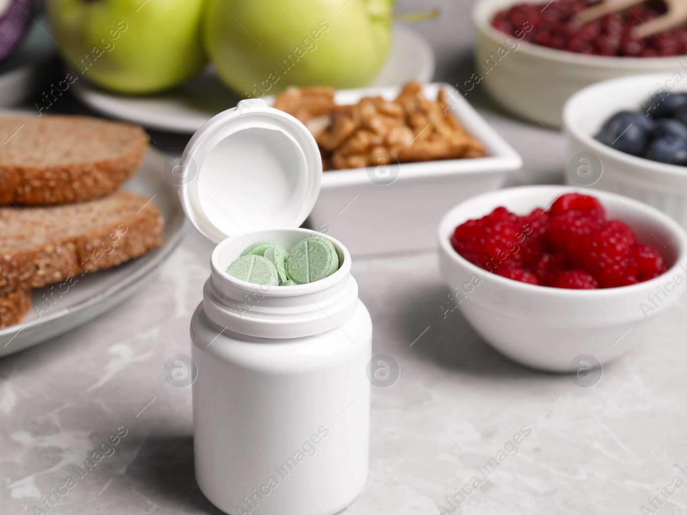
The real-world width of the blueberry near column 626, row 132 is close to 20 millimetres.
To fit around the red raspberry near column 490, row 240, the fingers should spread 20 millimetres.
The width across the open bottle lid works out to 39 millimetres.
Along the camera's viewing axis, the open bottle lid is 322 millimetres out.
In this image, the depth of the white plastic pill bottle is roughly 294 millimetres.
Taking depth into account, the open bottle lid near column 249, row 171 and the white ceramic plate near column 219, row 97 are 196 millimetres apart.
